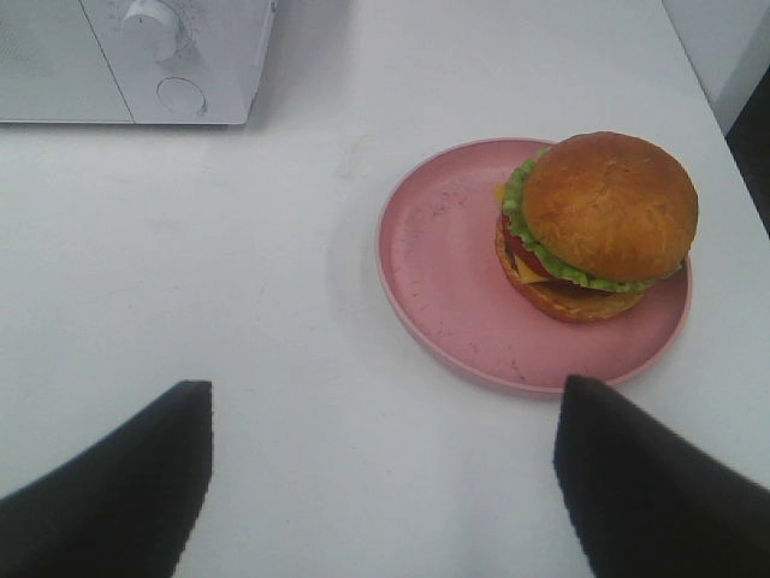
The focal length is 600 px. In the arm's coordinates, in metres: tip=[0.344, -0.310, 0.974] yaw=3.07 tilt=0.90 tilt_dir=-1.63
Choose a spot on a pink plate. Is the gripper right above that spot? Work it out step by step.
Pink plate: at (446, 264)
Where the gripper would land: (379, 549)
Offset right in the picture: about 0.048 m
Offset up in the picture: about 0.181 m
Picture right, in the arm's axes = (cos(yaw), sin(yaw)) = (cos(3.07), sin(3.07)) = (-0.997, 0.072)
Picture up, in the arm's axes = (-sin(yaw), cos(yaw)) = (-0.072, -0.997)
Move = offset right * picture right + offset up * picture up = 0.048 * (-0.997, 0.072) + 0.181 * (-0.072, -0.997) = (-0.061, -0.177) m
New position = tip + move = (0.344, -0.310) + (-0.061, -0.177) = (0.283, -0.487) m
Distance to move = sqrt((-0.061)^2 + (-0.177)^2) = 0.187 m
Lined up (within 0.02 m)? 0.187 >= 0.02, so no
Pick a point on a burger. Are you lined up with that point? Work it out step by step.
Burger: at (598, 223)
Where the gripper would land: (379, 549)
Offset right in the picture: about 0.121 m
Offset up in the picture: about 0.155 m
Picture right, in the arm's axes = (cos(yaw), sin(yaw)) = (cos(3.07), sin(3.07)) = (-0.997, 0.072)
Picture up, in the arm's axes = (-sin(yaw), cos(yaw)) = (-0.072, -0.997)
Move = offset right * picture right + offset up * picture up = 0.121 * (-0.997, 0.072) + 0.155 * (-0.072, -0.997) = (-0.132, -0.146) m
New position = tip + move = (0.344, -0.310) + (-0.132, -0.146) = (0.212, -0.456) m
Distance to move = sqrt((-0.132)^2 + (-0.146)^2) = 0.197 m
Lined up (within 0.02 m)? 0.197 >= 0.02, so no
